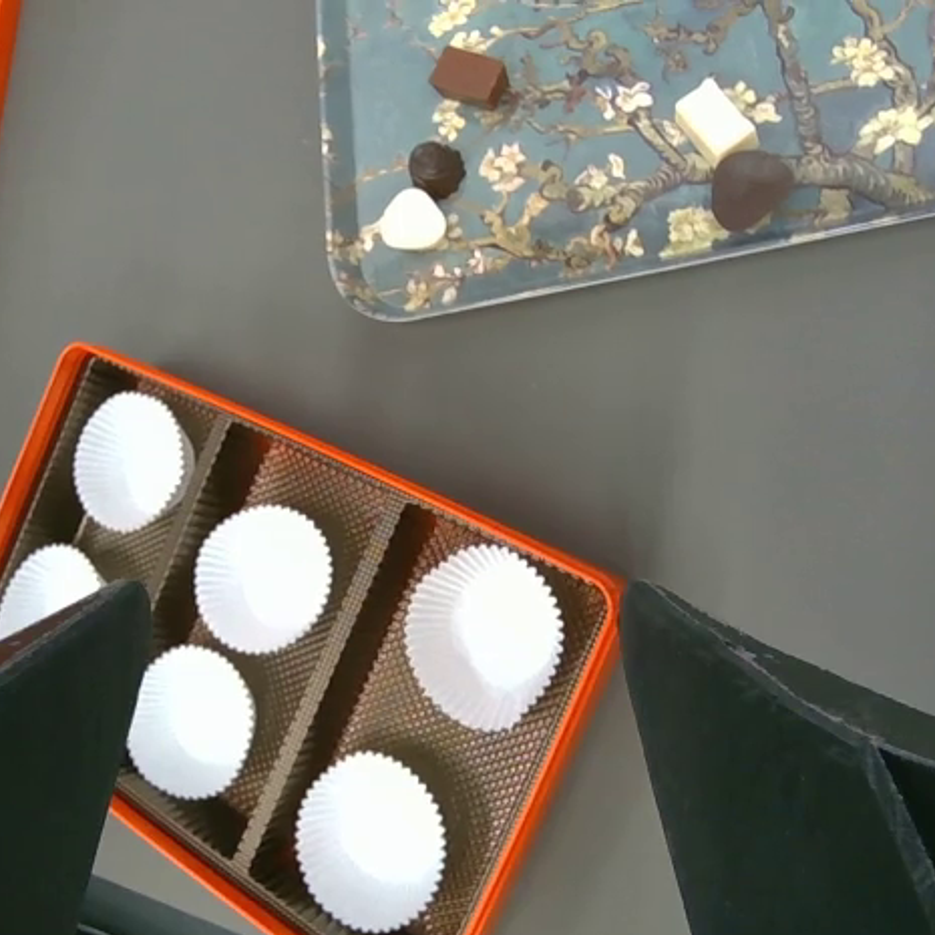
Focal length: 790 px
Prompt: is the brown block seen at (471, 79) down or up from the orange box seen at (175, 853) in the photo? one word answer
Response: up

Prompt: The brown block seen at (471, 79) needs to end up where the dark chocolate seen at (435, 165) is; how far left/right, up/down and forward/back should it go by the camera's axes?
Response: left: 1.8 centimeters, down: 4.1 centimeters, forward: 0.5 centimeters

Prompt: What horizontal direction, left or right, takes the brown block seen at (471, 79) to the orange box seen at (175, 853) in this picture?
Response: left

